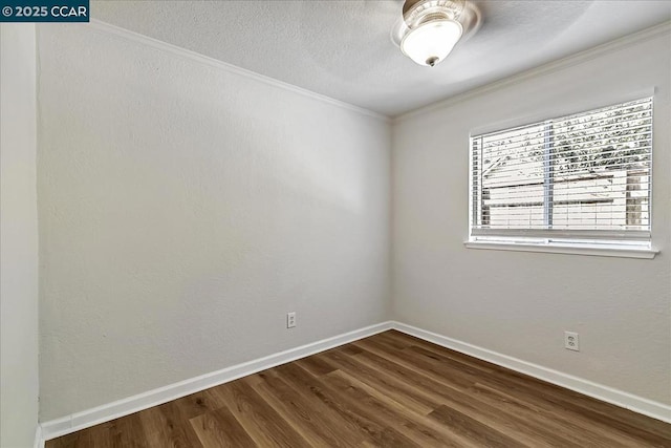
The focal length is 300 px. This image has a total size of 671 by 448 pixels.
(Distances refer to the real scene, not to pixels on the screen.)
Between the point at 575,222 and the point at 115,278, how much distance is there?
3.07m

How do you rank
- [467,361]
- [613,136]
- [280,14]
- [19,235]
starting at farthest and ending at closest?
[467,361] > [613,136] > [280,14] > [19,235]

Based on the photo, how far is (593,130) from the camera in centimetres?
204

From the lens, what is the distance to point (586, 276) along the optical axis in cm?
204

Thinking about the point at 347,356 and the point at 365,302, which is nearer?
the point at 347,356

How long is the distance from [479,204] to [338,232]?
4.33 ft

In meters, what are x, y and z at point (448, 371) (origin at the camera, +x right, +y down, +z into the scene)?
(0.89, 1.16, 2.33)

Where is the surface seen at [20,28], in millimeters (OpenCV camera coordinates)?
(-1279, -792, 1206)

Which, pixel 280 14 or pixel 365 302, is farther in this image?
pixel 365 302

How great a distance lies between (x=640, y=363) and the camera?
6.04ft

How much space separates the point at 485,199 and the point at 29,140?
120 inches

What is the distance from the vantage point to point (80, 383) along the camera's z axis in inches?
66.3

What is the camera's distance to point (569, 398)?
1969mm

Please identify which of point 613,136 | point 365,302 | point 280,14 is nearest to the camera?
point 280,14

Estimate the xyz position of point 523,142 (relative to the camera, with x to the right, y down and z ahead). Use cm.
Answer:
(152, -66, 240)

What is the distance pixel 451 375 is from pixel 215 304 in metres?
1.86

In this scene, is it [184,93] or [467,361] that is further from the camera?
[467,361]

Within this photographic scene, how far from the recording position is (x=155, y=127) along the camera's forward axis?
192 centimetres

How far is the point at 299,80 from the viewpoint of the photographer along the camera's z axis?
7.96 ft

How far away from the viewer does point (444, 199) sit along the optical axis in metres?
2.87

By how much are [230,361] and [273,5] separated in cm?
233

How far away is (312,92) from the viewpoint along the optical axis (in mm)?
2658

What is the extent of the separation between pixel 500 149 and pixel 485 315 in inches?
56.2
